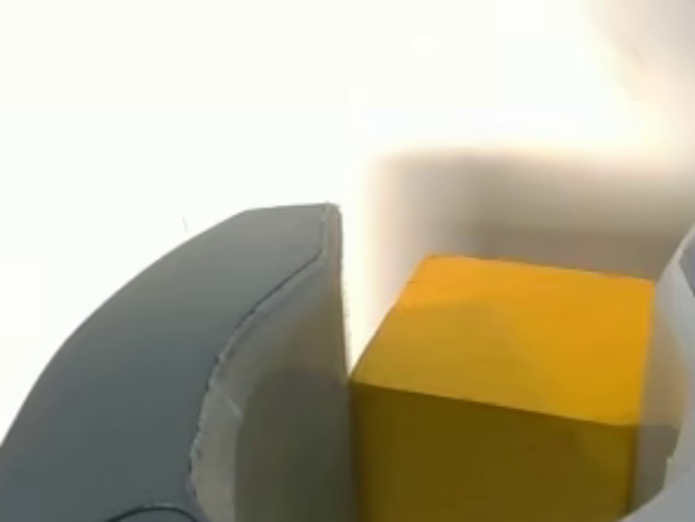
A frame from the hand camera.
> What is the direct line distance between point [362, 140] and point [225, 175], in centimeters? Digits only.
3.4
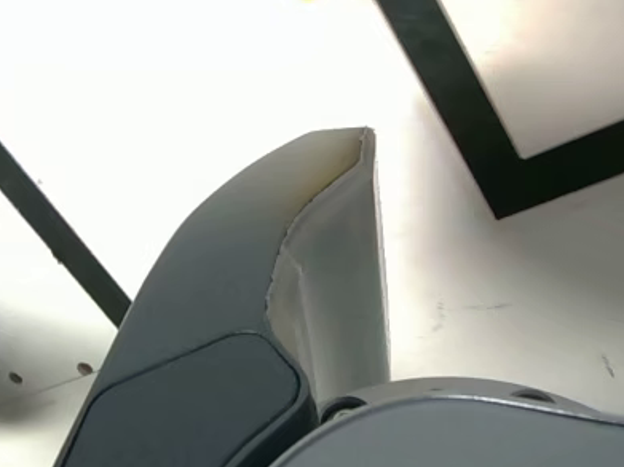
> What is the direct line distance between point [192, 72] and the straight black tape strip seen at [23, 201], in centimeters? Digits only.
11.2
